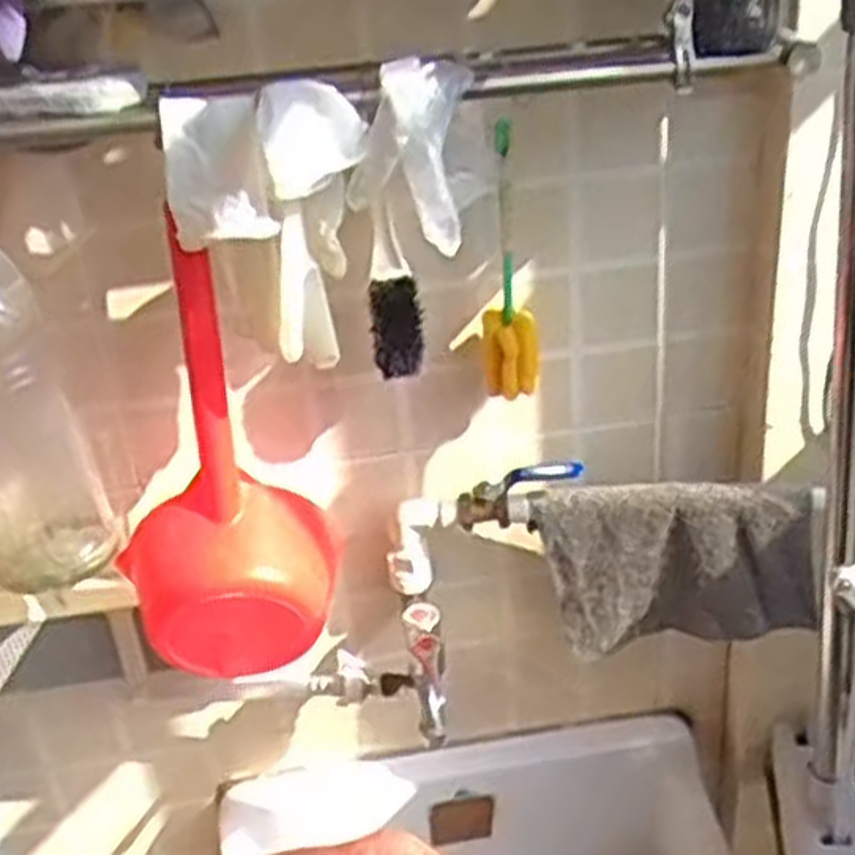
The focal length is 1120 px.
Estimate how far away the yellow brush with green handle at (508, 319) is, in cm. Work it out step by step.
Edge pixels: (508, 120), (506, 399)
Physical size ≈ 21.5 cm
Size in pixels = sqrt((508 - 506)^2 + (399 - 120)^2) = 279 px
Depth = focal length * physical size / size in pixels = 1120 * 21.5 / 279 = 86.3 cm
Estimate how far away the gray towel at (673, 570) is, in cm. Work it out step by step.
Edge pixels: (527, 525), (813, 500)
Physical size ≈ 25.2 cm
Size in pixels = sqrt((813 - 527)^2 + (525 - 500)^2) = 287 px
Depth = focal length * physical size / size in pixels = 1120 * 25.2 / 287 = 98.3 cm
